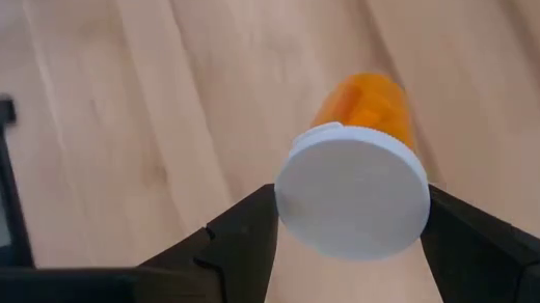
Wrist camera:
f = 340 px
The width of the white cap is 4.3 centimetres.
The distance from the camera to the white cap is 9.3 centimetres.
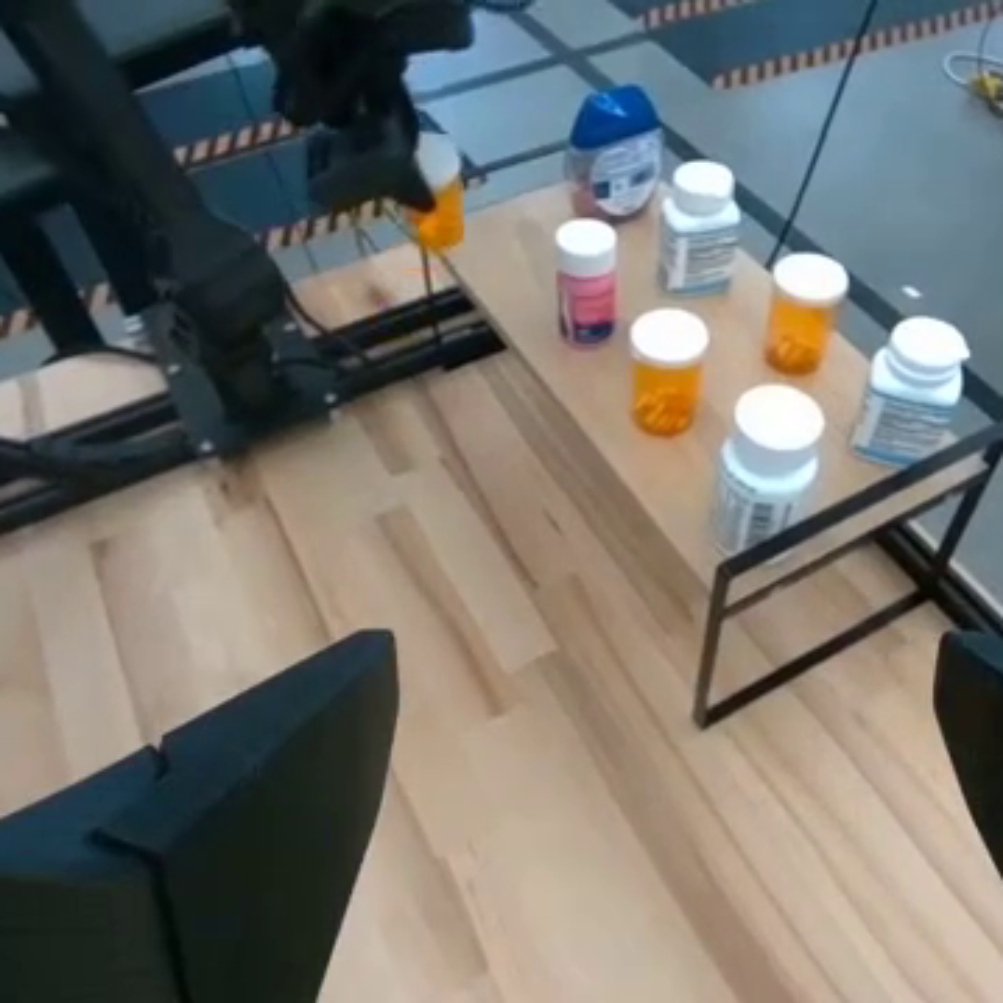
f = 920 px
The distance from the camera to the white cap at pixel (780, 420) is 44.3 centimetres.
